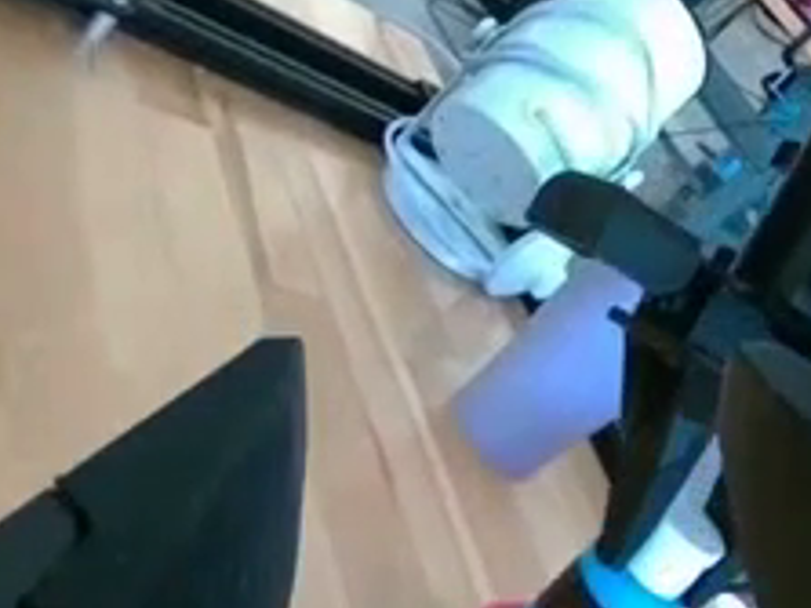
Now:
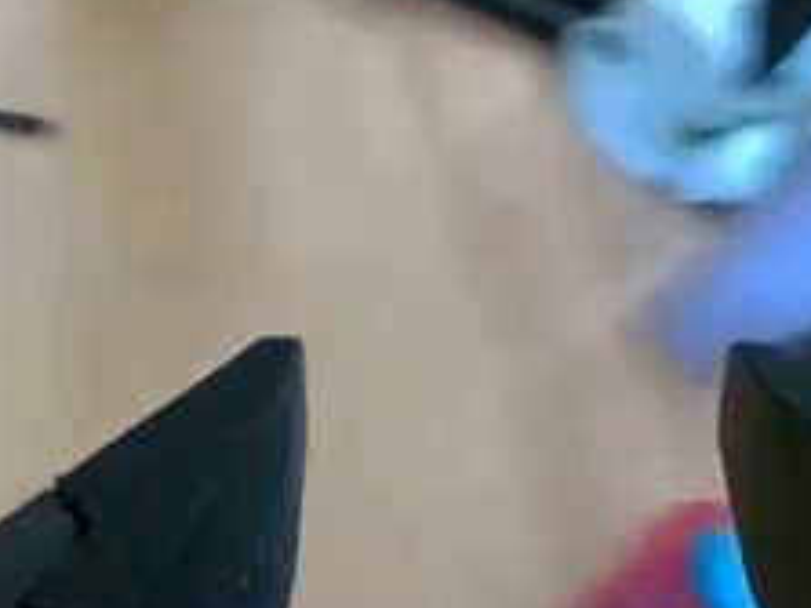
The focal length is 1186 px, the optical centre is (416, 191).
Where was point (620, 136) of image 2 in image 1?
[437, 232]
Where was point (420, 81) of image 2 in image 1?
[239, 176]
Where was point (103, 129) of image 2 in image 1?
out of view
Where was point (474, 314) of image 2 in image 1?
hidden
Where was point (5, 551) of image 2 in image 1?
on the gripper
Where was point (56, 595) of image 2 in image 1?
on the gripper
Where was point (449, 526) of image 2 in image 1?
out of view
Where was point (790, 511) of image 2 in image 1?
on the gripper
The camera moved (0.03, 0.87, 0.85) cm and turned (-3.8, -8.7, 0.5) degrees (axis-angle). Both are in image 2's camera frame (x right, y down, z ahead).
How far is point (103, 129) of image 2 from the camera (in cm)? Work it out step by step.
In image 1: out of view, so can't triangulate
Estimated depth ≈ 45.6 cm
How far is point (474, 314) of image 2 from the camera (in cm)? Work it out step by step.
In image 1: hidden, so can't triangulate
Estimated depth ≈ 52.1 cm
